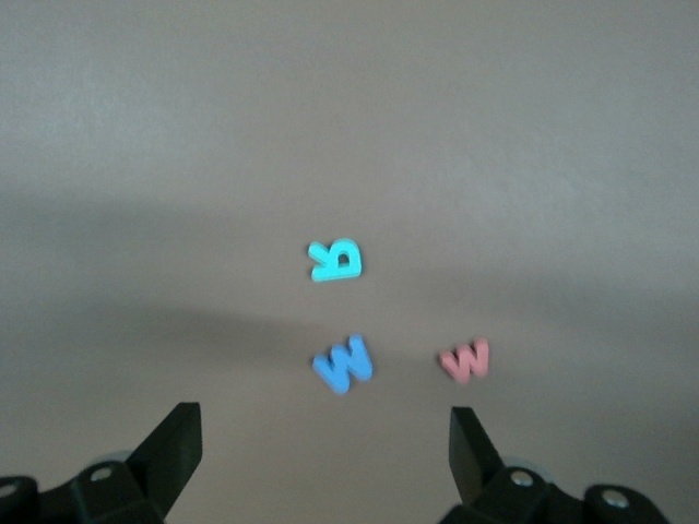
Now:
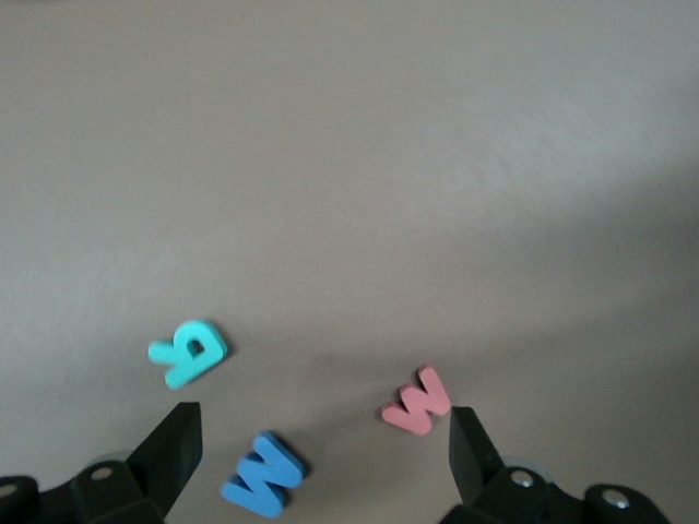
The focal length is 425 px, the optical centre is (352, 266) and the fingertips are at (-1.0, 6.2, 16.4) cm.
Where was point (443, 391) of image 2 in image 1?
[487, 360]
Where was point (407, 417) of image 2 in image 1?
[456, 368]
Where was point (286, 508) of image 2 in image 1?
[350, 392]
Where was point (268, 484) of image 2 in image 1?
[347, 369]
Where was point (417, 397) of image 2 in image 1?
[468, 358]
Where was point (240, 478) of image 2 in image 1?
[331, 358]
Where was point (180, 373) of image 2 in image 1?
[324, 272]
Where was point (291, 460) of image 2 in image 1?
[367, 359]
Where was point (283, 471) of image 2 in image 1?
[360, 364]
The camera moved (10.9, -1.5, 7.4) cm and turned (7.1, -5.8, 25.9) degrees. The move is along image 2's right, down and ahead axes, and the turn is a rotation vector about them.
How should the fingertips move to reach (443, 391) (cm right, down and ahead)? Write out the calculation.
In image 1: (487, 360)
Lens distortion: small
With the camera's turn undone = (487, 360) rotated by (-7.1, 5.8, -25.9) degrees = (581, 336)
Parallax in x = 581 - 443 = 138 px
Pixels from centre = 581 - 352 = 229 px
Depth = (focal length * move right - pixels from centre * move ahead) / parallax = (425 * 10.9 - 229 * 7.4) / 138 = (4632.5 - 1694.6) / 138 = 2937.9 / 138 = 21.3 cm
Right of the camera = (x - centre x) * depth / focal length = (443 - 352) * 21.3 / 425 = 4.6 cm
Down from the camera = (y - centre y) * depth / focal length = (391 - 266) * 21.3 / 425 = 6.3 cm
From the fingertips = (right, down, depth) - fingertips = (4.6, 6.3, 21.3) - (-1.0, 6.2, 16.4) = (5.6, 0.1, 4.9) cm
Would the fingertips close on that exact spot? no
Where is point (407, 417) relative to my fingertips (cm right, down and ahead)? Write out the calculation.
In image 1: (456, 368)
Lens distortion: small
With the camera's turn undone = (456, 368) rotated by (-7.1, 5.8, -25.9) degrees = (555, 358)
Parallax in x = 555 - 407 = 148 px
Pixels from centre = 555 - 352 = 203 px
Depth = (focal length * move right - pixels from centre * move ahead) / parallax = (425 * 10.9 - 203 * 7.4) / 148 = (4632.5 - 1502.2) / 148 = 3130.3 / 148 = 21.2 cm
Right of the camera = (x - centre x) * depth / focal length = (407 - 352) * 21.2 / 425 = 2.7 cm
Down from the camera = (y - centre y) * depth / focal length = (417 - 266) * 21.2 / 425 = 7.5 cm
From the fingertips = (right, down, depth) - fingertips = (2.7, 7.5, 21.2) - (-1.0, 6.2, 16.4) = (3.7, 1.3, 4.8) cm
Would the fingertips close on that exact spot? no
